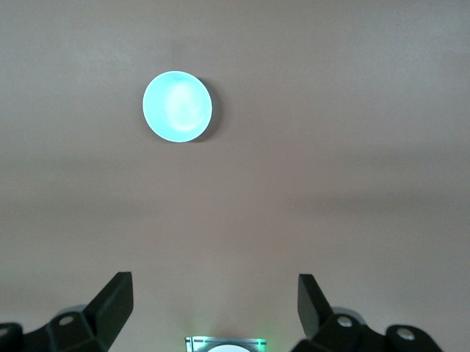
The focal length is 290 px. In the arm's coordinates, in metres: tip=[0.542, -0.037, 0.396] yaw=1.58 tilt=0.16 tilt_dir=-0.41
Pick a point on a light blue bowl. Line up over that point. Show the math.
Light blue bowl: at (177, 104)
Where the gripper would land: (242, 153)
Gap right in the picture ≈ -0.120 m
Gap up in the picture ≈ 0.094 m
Picture right, in the arm's axes = (cos(yaw), sin(yaw)) = (cos(1.58), sin(1.58)) = (-0.009, 1.000)
Picture up, in the arm's axes = (-sin(yaw), cos(yaw)) = (-1.000, -0.009)
Move = gap right × picture right + gap up × picture up = -0.120 × (-0.009, 1.000) + 0.094 × (-1.000, -0.009) = (-0.093, -0.121) m
Target = tip + move = (0.542, -0.037) + (-0.093, -0.121) = (0.449, -0.158) m
Distance to move = √((-0.093)² + (-0.121)²) = 0.153 m
Lined up before the move (within 0.02 m)? 0.153 ≥ 0.02, so no
